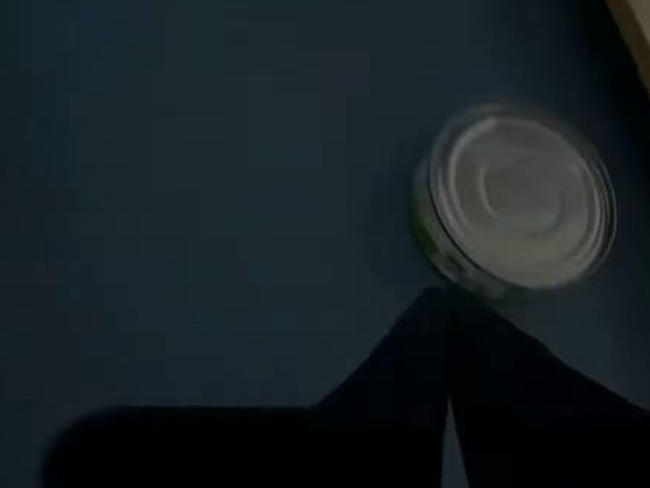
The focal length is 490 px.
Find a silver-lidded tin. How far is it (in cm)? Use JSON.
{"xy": [515, 209], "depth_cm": 19.9}
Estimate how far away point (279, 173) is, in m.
0.210
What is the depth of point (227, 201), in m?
0.199
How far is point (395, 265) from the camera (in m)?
0.209
